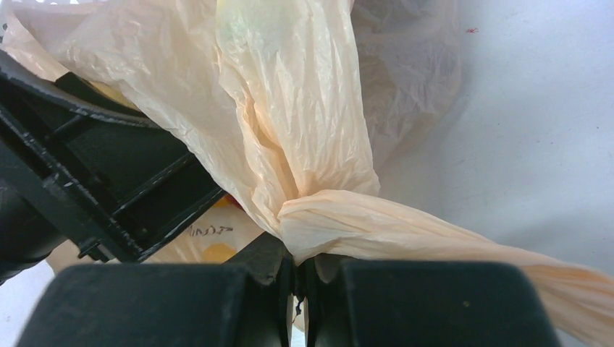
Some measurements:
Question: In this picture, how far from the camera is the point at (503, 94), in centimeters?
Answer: 18.8cm

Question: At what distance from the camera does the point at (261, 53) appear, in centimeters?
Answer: 11.3cm

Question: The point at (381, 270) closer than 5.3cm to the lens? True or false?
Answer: true

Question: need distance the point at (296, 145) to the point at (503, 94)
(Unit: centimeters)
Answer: 15.3cm

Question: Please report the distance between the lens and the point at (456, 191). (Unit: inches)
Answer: 7.6in

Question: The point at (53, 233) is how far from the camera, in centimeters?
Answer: 14.9cm

